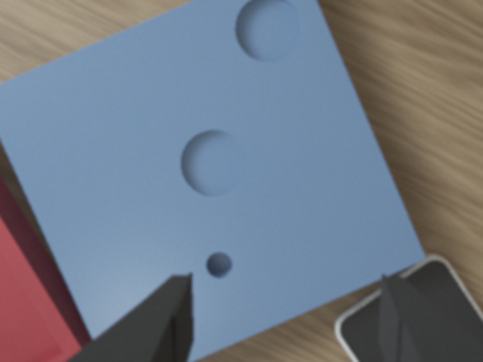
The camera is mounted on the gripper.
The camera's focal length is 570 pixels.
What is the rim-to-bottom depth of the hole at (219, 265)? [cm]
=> 1.1 centimeters
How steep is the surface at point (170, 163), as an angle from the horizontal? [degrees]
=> 0°
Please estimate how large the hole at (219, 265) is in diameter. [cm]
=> 1.4 centimeters
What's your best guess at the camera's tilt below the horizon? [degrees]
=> 85°
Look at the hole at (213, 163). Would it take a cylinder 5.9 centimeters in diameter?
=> No
